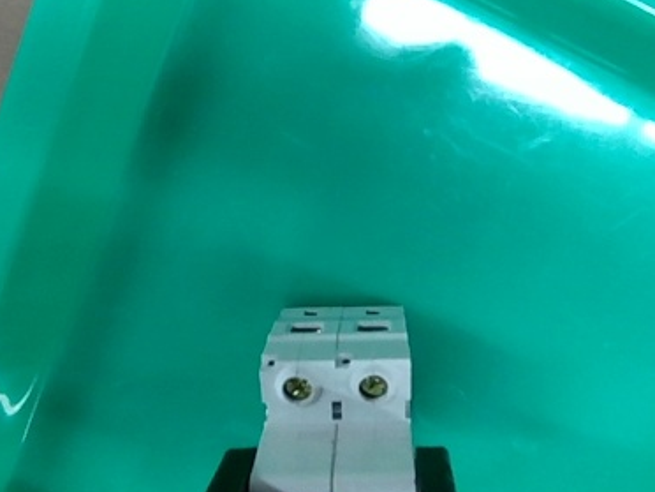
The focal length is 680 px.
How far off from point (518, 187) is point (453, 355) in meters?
0.053

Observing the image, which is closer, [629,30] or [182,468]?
[629,30]

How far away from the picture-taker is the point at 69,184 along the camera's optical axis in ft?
0.600

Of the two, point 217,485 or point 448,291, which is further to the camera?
point 448,291

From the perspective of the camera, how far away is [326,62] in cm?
18.2

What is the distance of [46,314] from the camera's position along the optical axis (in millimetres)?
201

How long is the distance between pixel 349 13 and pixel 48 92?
77mm

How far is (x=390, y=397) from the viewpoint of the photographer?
0.158 m

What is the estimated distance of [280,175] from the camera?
191mm

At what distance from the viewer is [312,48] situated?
18.1cm

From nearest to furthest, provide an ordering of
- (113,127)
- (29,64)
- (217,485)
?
(217,485) < (29,64) < (113,127)

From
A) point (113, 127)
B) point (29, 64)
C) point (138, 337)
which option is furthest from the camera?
point (138, 337)

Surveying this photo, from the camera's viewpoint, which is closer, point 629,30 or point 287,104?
point 629,30

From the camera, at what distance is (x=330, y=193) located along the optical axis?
0.191 meters

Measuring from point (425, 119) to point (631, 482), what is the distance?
0.424 feet

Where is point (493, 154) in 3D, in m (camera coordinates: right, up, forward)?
(0.046, 0.025, 0.184)

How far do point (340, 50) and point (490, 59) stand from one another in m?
0.040

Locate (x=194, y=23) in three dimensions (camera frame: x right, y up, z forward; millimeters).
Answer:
(-35, 59, 183)

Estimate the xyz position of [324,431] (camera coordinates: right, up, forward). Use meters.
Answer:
(0.000, -0.042, 0.157)

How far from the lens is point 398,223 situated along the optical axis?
19.1cm

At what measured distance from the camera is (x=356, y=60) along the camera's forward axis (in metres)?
0.181

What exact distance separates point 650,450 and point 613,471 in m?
0.013
